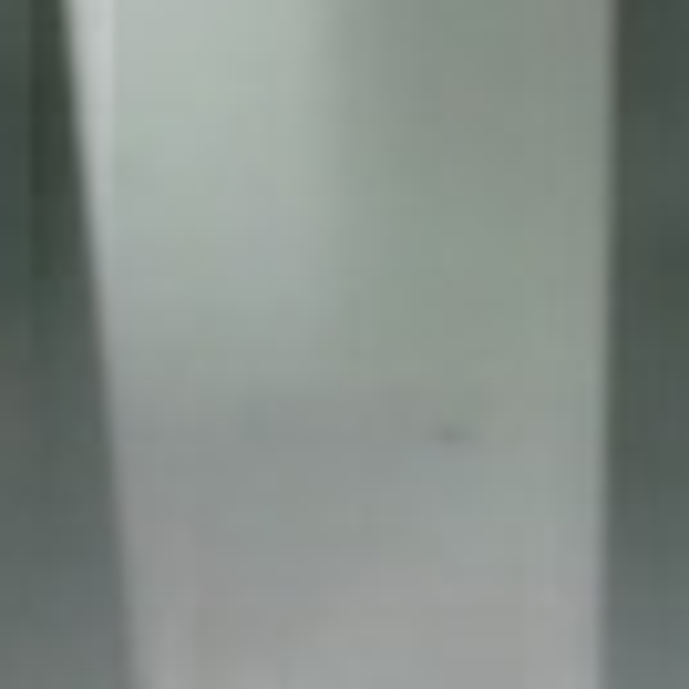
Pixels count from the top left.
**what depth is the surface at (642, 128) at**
13.3 cm.

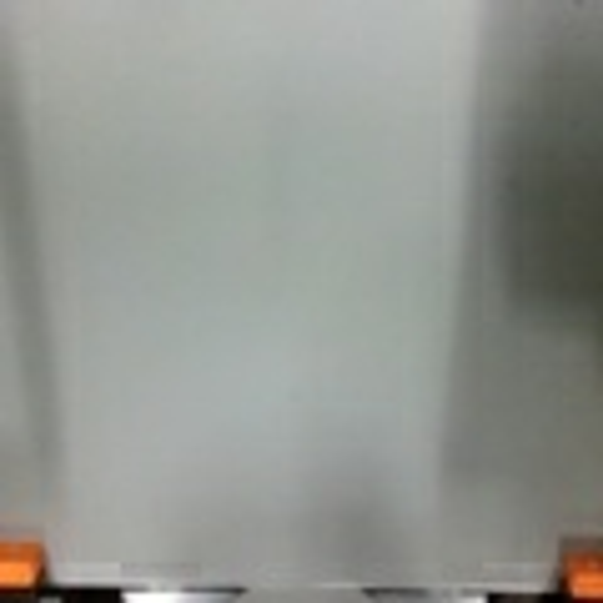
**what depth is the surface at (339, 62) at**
29.4 cm.

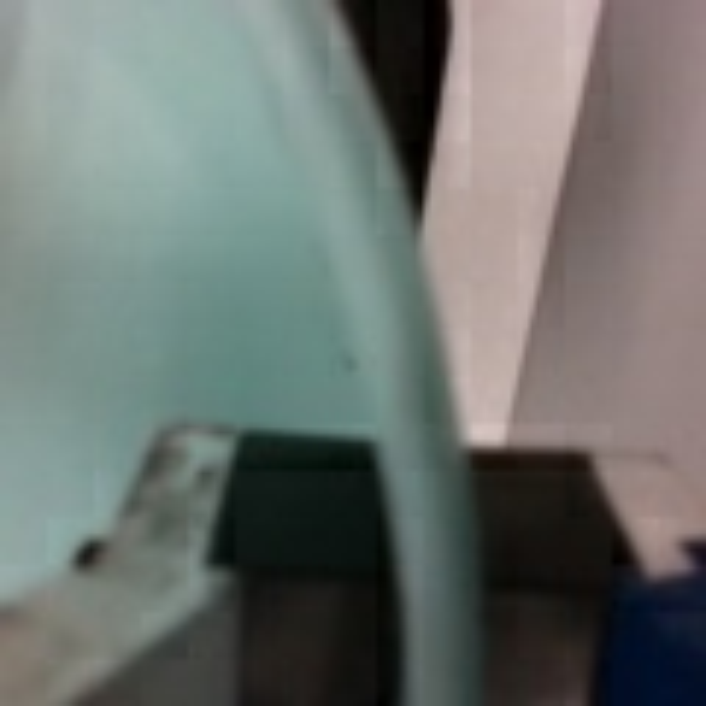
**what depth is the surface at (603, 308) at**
17.9 cm.

